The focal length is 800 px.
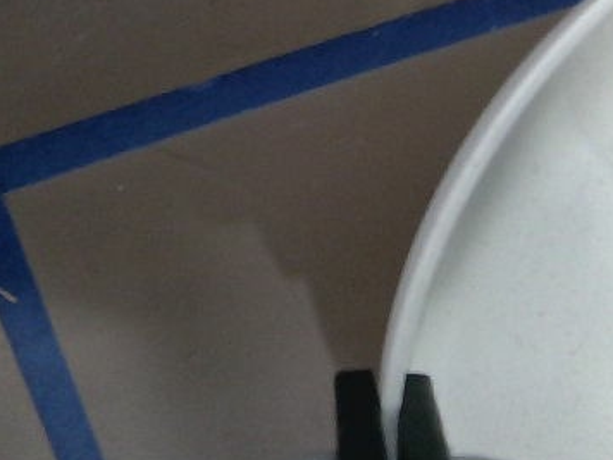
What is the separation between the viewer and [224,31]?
0.179 m

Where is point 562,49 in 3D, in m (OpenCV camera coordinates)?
(0.054, -0.038, 0.166)

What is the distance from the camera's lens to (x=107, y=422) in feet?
0.655

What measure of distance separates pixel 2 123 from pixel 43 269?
0.035 m

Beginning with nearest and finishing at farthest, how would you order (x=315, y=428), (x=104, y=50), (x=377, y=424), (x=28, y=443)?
(x=377, y=424)
(x=104, y=50)
(x=28, y=443)
(x=315, y=428)

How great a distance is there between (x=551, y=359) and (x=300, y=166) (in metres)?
0.074

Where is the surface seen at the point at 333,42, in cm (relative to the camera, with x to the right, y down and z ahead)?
(0.6, -4.5, 18.8)

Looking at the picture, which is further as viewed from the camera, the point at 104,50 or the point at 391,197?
the point at 391,197

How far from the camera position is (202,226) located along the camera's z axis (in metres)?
0.191

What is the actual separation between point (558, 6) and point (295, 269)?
0.098m

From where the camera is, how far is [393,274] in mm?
212

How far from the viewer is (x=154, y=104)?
0.588 ft

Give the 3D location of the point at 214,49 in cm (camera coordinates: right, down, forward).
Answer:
(-2.1, -4.1, 18.0)

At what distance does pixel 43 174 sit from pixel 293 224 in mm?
61

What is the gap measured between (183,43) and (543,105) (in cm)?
8.1

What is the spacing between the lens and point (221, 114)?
185 millimetres

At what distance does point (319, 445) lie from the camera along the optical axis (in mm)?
222

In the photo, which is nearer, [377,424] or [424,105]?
[377,424]

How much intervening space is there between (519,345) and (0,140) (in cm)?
12.4

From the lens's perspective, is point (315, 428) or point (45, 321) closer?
point (45, 321)

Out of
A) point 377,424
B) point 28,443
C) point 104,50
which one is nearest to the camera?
point 377,424

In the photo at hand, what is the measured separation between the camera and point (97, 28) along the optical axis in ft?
0.563

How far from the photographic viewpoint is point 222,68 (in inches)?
7.15
